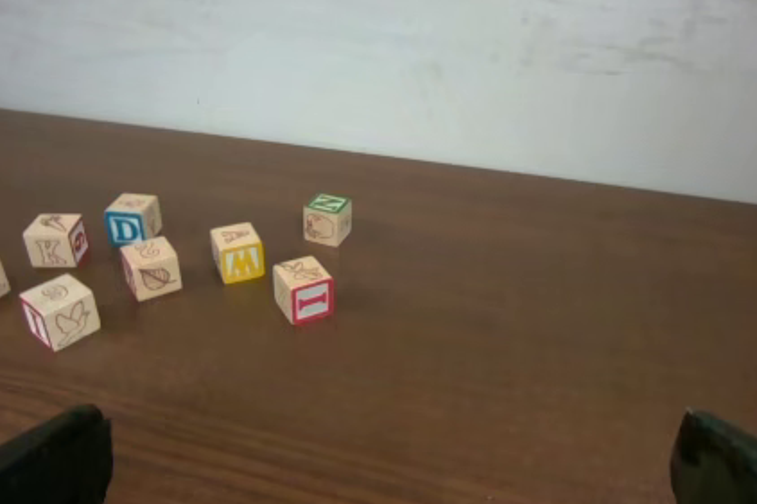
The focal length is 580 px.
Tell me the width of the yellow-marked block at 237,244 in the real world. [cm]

Around 3.3 cm, I'd say.

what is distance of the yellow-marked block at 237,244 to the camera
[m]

0.409 m or so.

